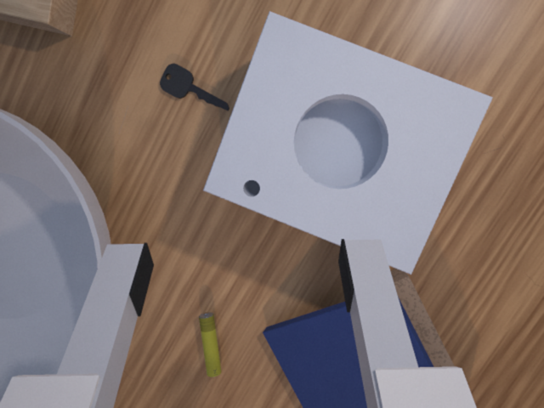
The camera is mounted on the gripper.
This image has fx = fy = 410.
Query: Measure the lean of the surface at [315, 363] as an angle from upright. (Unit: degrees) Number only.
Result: 71
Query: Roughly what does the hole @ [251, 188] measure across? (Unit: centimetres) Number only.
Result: 0.9
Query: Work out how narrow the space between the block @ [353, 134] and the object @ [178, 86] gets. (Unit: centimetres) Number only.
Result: 1.5
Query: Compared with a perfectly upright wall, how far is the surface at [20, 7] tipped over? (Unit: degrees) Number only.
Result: 90
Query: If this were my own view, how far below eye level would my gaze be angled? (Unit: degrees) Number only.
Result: 82
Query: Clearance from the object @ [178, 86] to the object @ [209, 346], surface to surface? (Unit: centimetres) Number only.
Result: 14.1
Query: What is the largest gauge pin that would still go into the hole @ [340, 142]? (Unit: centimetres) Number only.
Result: 4.9
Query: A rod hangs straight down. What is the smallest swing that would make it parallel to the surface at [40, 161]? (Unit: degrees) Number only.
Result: 58
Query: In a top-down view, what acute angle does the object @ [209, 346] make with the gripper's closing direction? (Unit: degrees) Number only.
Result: 84
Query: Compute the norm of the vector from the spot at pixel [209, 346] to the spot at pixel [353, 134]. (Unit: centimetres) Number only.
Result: 17.4
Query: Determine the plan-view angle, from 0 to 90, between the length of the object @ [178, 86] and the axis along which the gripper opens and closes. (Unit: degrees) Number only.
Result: 30
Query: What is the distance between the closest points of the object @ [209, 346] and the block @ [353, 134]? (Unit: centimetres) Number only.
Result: 8.9
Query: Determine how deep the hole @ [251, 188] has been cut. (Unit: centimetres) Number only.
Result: 1.5
